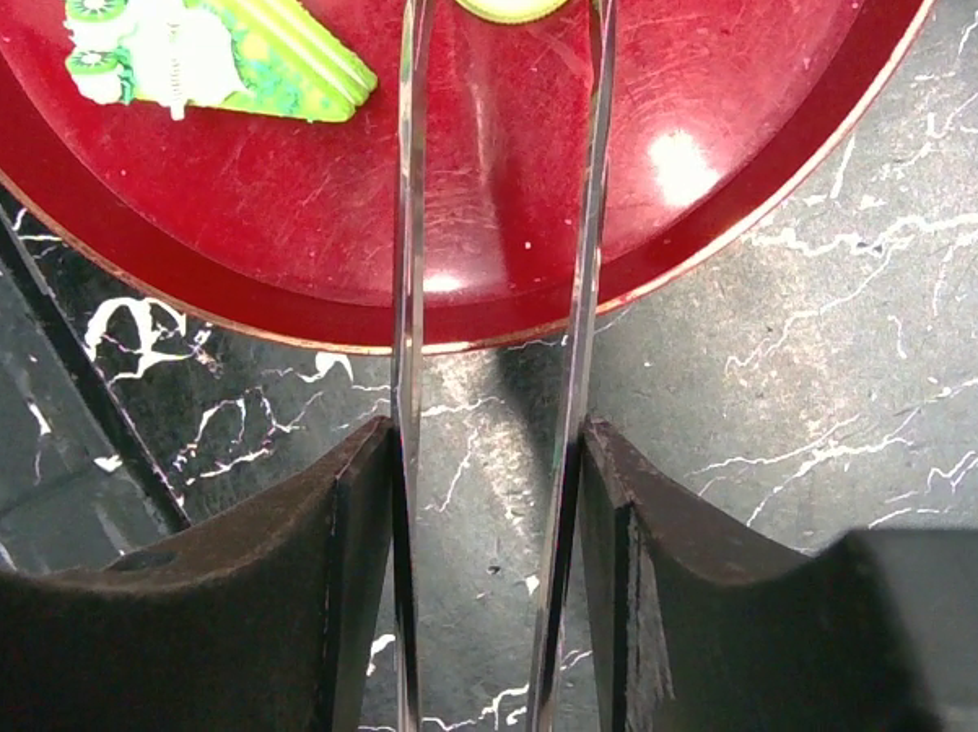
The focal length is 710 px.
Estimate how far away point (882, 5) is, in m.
0.180
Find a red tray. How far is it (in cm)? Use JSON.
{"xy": [225, 204], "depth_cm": 21.7}
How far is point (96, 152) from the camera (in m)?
0.218
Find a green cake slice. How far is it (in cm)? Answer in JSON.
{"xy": [217, 44], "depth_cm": 17.1}
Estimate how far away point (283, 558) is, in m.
0.076
